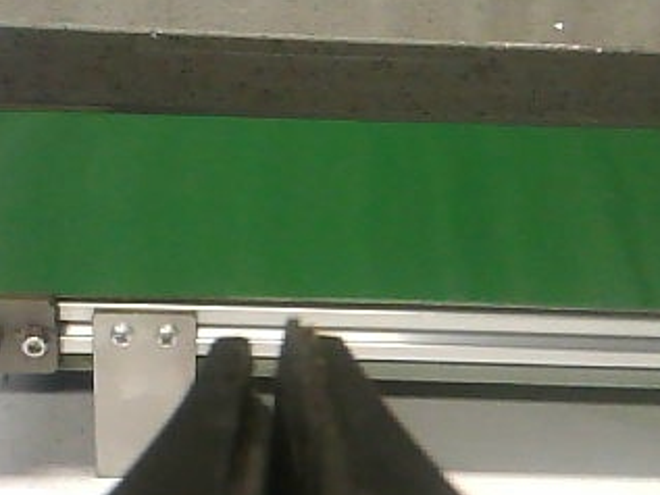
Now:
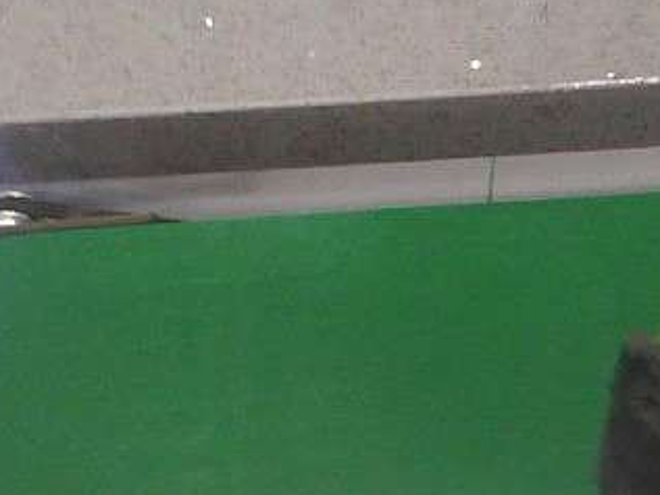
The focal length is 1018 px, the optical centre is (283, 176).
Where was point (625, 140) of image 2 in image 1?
[548, 106]
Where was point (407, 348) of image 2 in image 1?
[345, 198]
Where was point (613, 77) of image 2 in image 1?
[540, 42]
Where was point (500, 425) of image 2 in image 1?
[431, 247]
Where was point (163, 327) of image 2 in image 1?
[113, 170]
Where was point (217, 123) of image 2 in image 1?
[178, 47]
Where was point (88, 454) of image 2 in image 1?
[31, 240]
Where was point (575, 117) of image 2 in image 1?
[504, 77]
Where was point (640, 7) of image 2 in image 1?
[562, 11]
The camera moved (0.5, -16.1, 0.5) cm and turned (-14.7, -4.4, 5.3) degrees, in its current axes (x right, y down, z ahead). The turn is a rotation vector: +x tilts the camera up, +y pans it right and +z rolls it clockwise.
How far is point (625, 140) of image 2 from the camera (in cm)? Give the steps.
In image 1: (548, 106)
Lens distortion: small
With the camera's turn undone = (548, 106) rotated by (14.7, 4.4, -5.3) degrees = (630, -203)
Shift in y = -203 - 140 = -343 px
Pixels from centre = -203 - 176 = -379 px
Depth = (focal length * move down - pixels from centre * move ahead) / shift = (1018 * (-16.1) - (-379) * 0.5) / (-343) = (-16389.8 - (-189.5)) / (-343) = -16200.3 / (-343) = 47.2 cm
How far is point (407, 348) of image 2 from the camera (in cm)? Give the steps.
In image 1: (345, 198)
Lens distortion: small
With the camera's turn undone = (345, 198) rotated by (14.7, 4.4, -5.3) degrees = (417, -78)
Shift in y = -78 - 348 = -426 px
Pixels from centre = -78 - 176 = -254 px
Depth = (focal length * move down - pixels from centre * move ahead) / shift = (1018 * (-16.1) - (-254) * 0.5) / (-426) = (-16389.8 - (-127)) / (-426) = -16262.8 / (-426) = 38.2 cm
